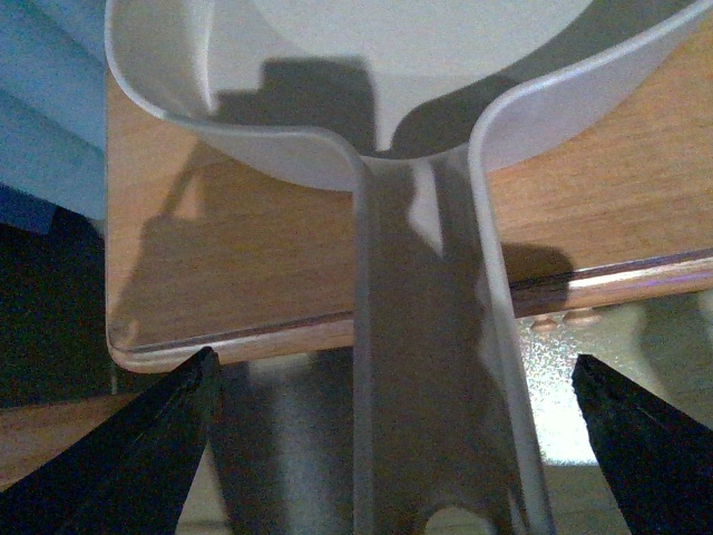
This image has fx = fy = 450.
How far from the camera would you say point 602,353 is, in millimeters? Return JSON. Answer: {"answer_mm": 616}
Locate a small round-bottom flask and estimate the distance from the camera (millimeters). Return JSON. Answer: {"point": null, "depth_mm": null}
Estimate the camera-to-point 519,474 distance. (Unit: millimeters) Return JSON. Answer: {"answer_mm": 68}
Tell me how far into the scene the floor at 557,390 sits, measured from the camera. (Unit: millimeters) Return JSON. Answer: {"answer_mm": 616}
